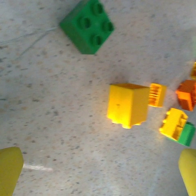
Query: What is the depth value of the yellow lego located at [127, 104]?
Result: 0.159 metres
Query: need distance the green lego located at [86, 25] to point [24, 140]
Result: 0.102 metres
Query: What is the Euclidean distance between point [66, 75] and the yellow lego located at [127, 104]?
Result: 0.065 metres
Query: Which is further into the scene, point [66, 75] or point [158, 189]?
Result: point [158, 189]
